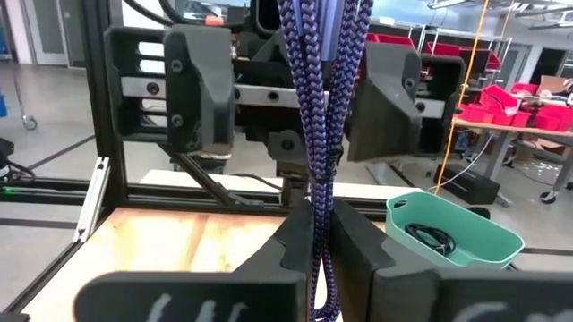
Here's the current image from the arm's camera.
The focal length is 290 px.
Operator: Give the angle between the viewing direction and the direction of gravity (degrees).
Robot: 66 deg
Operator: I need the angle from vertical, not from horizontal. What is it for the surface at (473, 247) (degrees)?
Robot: 3 deg
